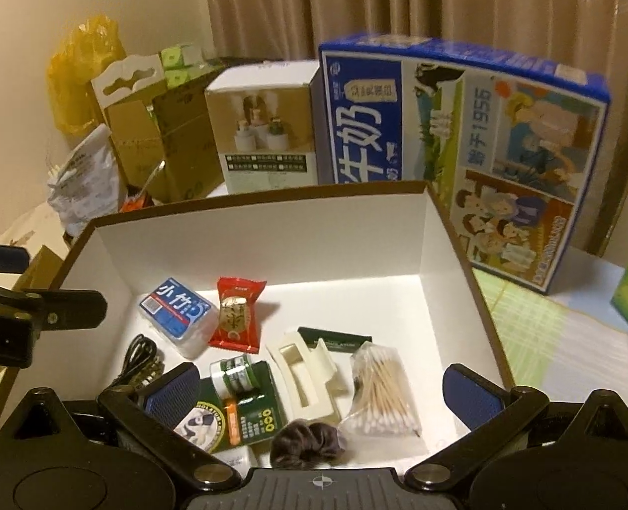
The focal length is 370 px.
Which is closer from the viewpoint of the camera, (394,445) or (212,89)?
(394,445)

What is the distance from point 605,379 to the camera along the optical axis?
0.847 feet

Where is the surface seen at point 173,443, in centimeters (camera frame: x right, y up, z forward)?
(-2.9, -3.8, 6.5)

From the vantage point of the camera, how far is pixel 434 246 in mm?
316

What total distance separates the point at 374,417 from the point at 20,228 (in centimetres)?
160.5

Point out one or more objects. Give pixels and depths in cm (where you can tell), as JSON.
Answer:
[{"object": "blue milk carton", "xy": [462, 147], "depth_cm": 31.6}, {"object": "black cable", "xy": [136, 356]}, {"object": "dark hair tie", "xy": [308, 443]}, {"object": "blue floss case", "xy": [177, 314], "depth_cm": 34.3}, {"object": "brown-rimmed white box", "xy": [273, 232], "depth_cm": 35.4}, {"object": "dark green lip gel tube", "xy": [335, 337], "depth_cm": 32.0}]

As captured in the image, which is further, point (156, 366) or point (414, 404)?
point (156, 366)

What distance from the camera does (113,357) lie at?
343mm

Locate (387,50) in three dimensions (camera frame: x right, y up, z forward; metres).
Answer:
(0.066, 0.190, 0.302)

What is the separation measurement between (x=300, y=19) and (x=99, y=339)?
4.516 ft

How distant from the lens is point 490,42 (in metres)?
0.994

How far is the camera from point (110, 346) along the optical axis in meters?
0.347

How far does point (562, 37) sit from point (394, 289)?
1049mm

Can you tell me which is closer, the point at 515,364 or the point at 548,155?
the point at 548,155

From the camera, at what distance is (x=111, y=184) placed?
1.012 metres

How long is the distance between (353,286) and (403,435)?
0.171 metres

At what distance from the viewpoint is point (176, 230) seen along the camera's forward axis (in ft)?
1.151

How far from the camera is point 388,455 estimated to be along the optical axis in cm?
25.0
